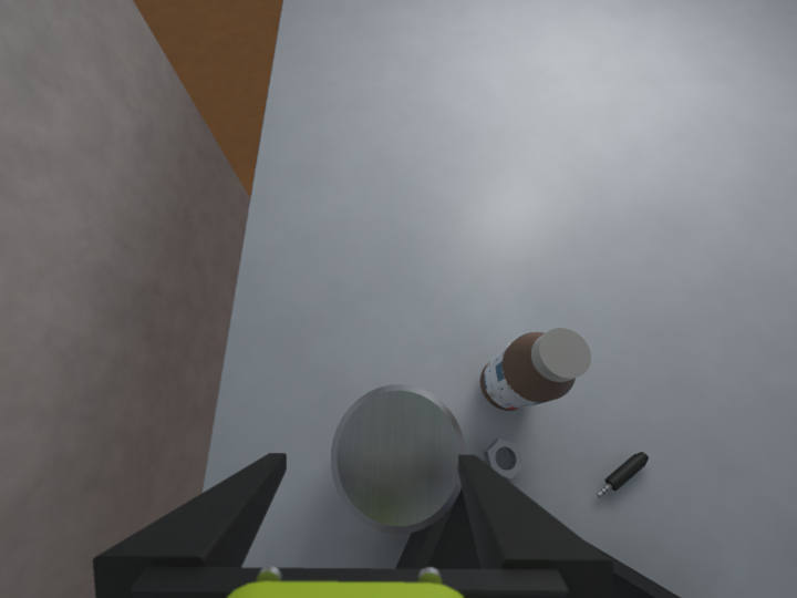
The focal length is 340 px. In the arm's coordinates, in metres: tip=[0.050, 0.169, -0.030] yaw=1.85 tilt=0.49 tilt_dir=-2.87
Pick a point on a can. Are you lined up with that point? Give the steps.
Can: pixel (397, 459)
Going straight down, the gripper lands at: (378, 457)
Offset right in the picture: about 0.010 m
Offset up in the picture: about -0.001 m
Picture right, in the arm's axes = (cos(yaw), sin(yaw)) = (cos(1.85), sin(1.85)) = (-0.276, 0.961)
Picture up, in the arm's axes = (-sin(yaw), cos(yaw)) = (-0.961, -0.276)
Move = offset right * picture right + offset up * picture up = 0.010 * (-0.276, 0.961) + (-0.001) * (-0.961, -0.276) = (-0.002, 0.010) m
New position = tip + move = (0.050, 0.169) + (-0.002, 0.010) = (0.048, 0.179) m
Length of the move = sqrt((-0.002)^2 + 0.010^2) = 0.010 m
Lined up (within 0.02 m)? 0.010 < 0.02, so yes
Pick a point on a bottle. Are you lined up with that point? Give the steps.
Bottle: pixel (535, 369)
Going straight down, the gripper lands at: (378, 457)
Offset right in the picture: about 0.095 m
Offset up in the picture: about 0.050 m
Picture right, in the arm's axes = (cos(yaw), sin(yaw)) = (cos(1.85), sin(1.85)) = (-0.276, 0.961)
Picture up, in the arm's axes = (-sin(yaw), cos(yaw)) = (-0.961, -0.276)
Move = offset right * picture right + offset up * picture up = 0.095 * (-0.276, 0.961) + 0.050 * (-0.961, -0.276) = (-0.074, 0.077) m
New position = tip + move = (0.050, 0.169) + (-0.074, 0.077) = (-0.024, 0.246) m
Length of the move = sqrt((-0.074)^2 + 0.077^2) = 0.107 m
Lined up (within 0.02 m)? 0.107 >= 0.02, so no
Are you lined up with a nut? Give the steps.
Nut: pixel (514, 454)
Going straight down, the gripper lands at: (378, 457)
Offset right in the picture: about 0.105 m
Offset up in the picture: about -0.001 m
Picture right, in the arm's axes = (cos(yaw), sin(yaw)) = (cos(1.85), sin(1.85)) = (-0.276, 0.961)
Picture up, in the arm's axes = (-sin(yaw), cos(yaw)) = (-0.961, -0.276)
Move = offset right * picture right + offset up * picture up = 0.105 * (-0.276, 0.961) + (-0.001) * (-0.961, -0.276) = (-0.028, 0.101) m
New position = tip + move = (0.050, 0.169) + (-0.028, 0.101) = (0.022, 0.270) m
Length of the move = sqrt((-0.028)^2 + 0.101^2) = 0.105 m
Lined up (within 0.02 m)? 0.105 >= 0.02, so no
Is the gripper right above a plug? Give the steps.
Plug: pixel (624, 473)
Going straight down, the gripper lands at: (378, 457)
Offset right in the picture: about 0.191 m
Offset up in the picture: about -0.013 m
Picture right, in the arm's axes = (cos(yaw), sin(yaw)) = (cos(1.85), sin(1.85)) = (-0.276, 0.961)
Picture up, in the arm's axes = (-sin(yaw), cos(yaw)) = (-0.961, -0.276)
Move = offset right * picture right + offset up * picture up = 0.191 * (-0.276, 0.961) + (-0.013) * (-0.961, -0.276) = (-0.040, 0.187) m
New position = tip + move = (0.050, 0.169) + (-0.040, 0.187) = (0.010, 0.356) m
Length of the move = sqrt((-0.040)^2 + 0.187^2) = 0.191 m
Lined up (within 0.02 m)? 0.191 >= 0.02, so no
